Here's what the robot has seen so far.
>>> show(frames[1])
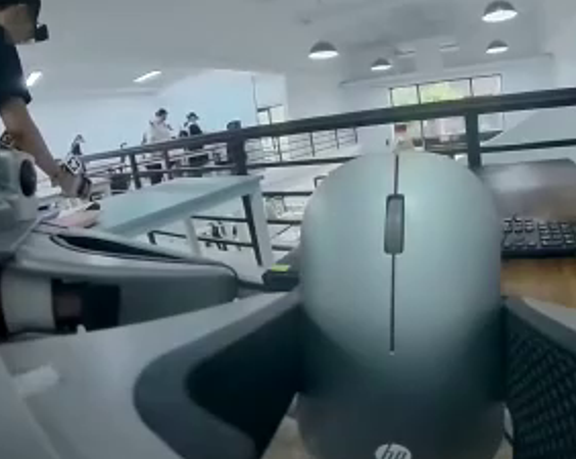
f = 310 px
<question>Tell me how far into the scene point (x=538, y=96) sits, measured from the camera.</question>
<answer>0.881m</answer>
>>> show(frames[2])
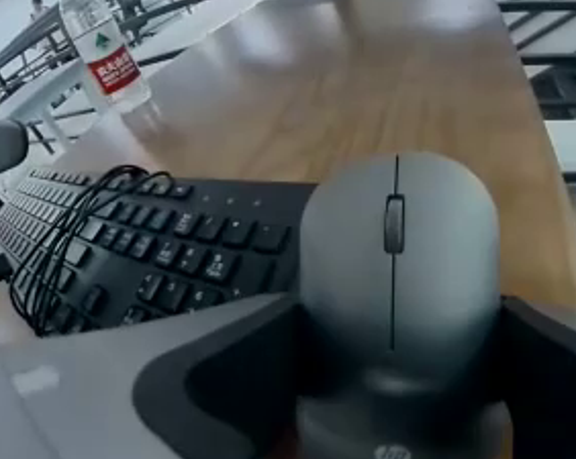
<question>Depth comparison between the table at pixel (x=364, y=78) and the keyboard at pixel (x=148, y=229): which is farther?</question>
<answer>The table</answer>
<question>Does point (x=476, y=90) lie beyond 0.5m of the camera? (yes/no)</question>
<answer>No</answer>
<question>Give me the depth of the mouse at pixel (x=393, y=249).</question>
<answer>0.095m</answer>
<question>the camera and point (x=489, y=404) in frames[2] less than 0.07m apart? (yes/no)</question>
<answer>No</answer>
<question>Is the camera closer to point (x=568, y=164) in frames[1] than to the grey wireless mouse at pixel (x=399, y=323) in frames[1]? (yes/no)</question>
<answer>No</answer>
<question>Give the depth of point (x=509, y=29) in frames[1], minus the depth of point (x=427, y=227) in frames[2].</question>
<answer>4.361m</answer>
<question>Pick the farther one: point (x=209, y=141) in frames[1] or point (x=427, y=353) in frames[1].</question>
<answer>Point (x=209, y=141) in frames[1]</answer>
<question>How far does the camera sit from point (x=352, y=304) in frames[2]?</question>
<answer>0.100m</answer>
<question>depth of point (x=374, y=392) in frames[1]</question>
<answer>0.081m</answer>
